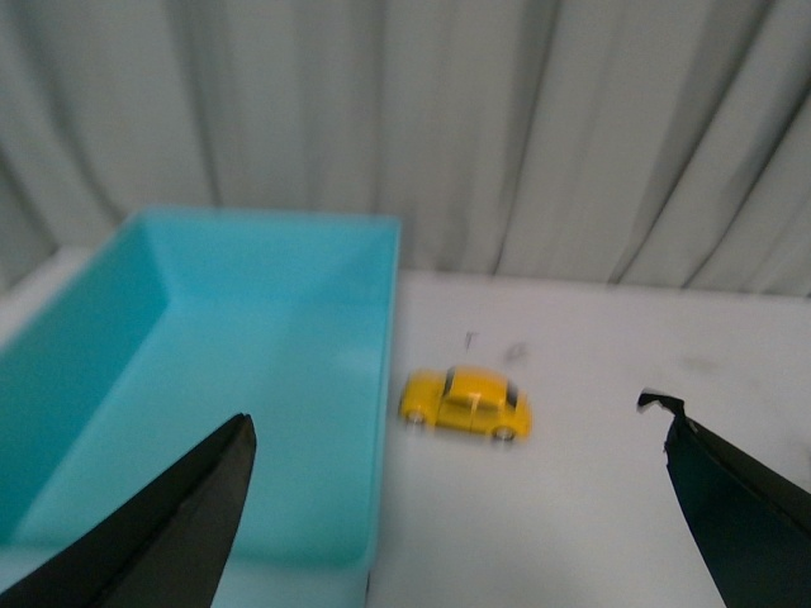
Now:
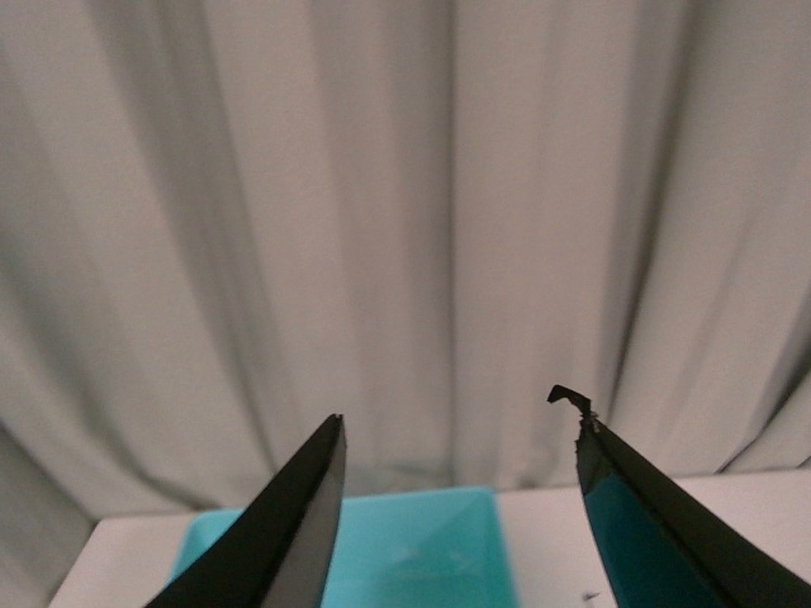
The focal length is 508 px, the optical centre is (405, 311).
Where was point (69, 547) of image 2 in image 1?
[32, 259]
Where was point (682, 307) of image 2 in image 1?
[576, 66]
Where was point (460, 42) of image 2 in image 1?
out of view
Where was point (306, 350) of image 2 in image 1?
[252, 66]
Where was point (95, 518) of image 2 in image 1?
[57, 243]
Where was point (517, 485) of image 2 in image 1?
[433, 266]
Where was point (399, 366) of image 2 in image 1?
[333, 98]
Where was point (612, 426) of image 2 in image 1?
[517, 204]
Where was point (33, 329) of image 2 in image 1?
[10, 2]
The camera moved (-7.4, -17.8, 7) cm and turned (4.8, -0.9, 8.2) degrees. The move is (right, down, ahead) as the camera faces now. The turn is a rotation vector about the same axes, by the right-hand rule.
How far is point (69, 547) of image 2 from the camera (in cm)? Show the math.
In image 1: (32, 259)
Lens distortion: small
Corrected for the turn = (32, 259) rotated by (-4.8, 0.9, -8.2) degrees = (44, 354)
Shift in y = 354 − 547 = -193 px
Pixels from centre = 354 − 311 = 43 px
Depth = (focal length × move down − pixels from centre × move ahead) ÷ shift = (508 × (-17.8) − 43 × 7) ÷ (-193) = (-9042.4 − 301) ÷ (-193) = -9343.4 ÷ (-193) = 48.4 cm
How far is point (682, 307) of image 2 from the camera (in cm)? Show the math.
In image 1: (576, 66)
Lens distortion: small
Corrected for the turn = (576, 66) rotated by (-4.8, 0.9, -8.2) degrees = (546, 94)
Shift in y = 94 − 307 = -213 px
Pixels from centre = 94 − 311 = -217 px
Depth = (focal length × move down − pixels from centre × move ahead) ÷ shift = (508 × (-17.8) − (-217) × 7) ÷ (-213) = (-9042.4 − (-1519)) ÷ (-213) = -7523.4 ÷ (-213) = 35.3 cm
